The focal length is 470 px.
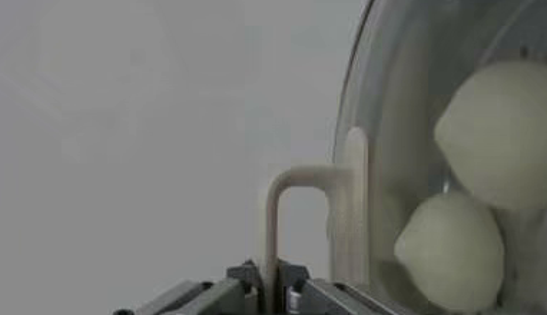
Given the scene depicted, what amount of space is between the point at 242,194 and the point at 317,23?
0.747 ft

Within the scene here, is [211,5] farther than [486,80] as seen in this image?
Yes

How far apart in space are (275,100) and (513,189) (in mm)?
357

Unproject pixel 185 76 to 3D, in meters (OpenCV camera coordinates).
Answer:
(-0.106, -0.097, 0.561)

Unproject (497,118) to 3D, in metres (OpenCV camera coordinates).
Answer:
(0.109, -0.019, 0.235)

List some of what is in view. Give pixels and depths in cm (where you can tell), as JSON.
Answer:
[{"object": "handle", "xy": [271, 229]}, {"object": "glass", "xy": [394, 60]}, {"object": "baozi", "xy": [511, 133], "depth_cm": 23.1}]

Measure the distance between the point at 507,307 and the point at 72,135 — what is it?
46.9 centimetres

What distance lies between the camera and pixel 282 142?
55.9 cm

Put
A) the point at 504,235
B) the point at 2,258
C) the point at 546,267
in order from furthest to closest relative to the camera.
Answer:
the point at 2,258, the point at 504,235, the point at 546,267

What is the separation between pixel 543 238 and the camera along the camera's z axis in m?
0.248

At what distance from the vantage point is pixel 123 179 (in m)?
0.539

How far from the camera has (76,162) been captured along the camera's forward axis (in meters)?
0.537

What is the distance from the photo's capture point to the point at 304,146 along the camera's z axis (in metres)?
0.560

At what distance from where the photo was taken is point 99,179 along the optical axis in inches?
21.14

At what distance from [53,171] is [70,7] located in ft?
0.659

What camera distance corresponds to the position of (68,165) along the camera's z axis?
0.536m

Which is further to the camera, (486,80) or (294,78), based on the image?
(294,78)

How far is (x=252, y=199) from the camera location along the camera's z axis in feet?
1.796
